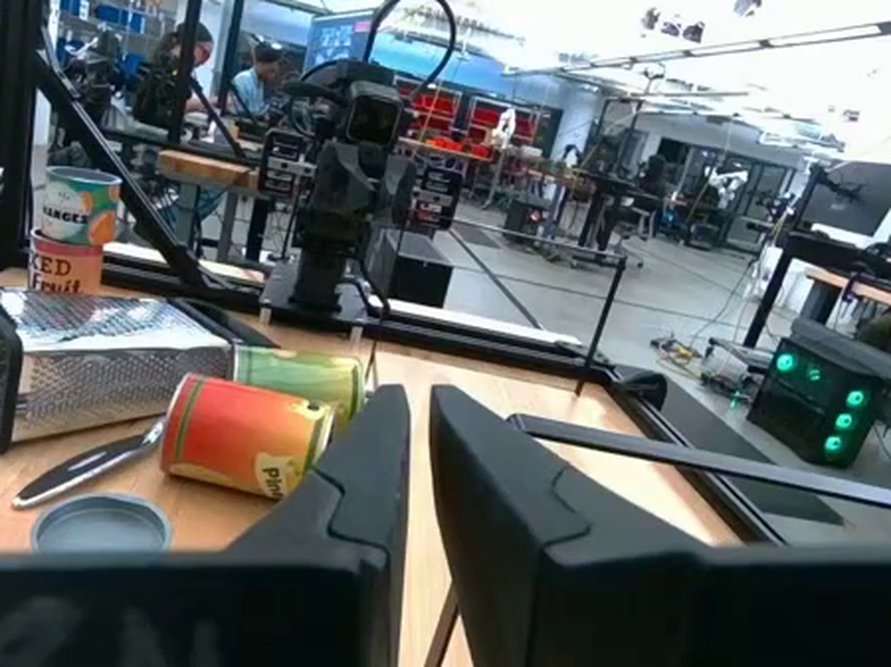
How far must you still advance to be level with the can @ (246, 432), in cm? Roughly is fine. About 25 cm.
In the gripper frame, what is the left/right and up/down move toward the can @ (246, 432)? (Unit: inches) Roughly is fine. Left 3 in, down 6 in.
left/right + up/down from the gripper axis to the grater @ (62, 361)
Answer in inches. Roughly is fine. Left 8 in, down 5 in.
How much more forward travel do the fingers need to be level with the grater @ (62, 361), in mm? About 290 mm.
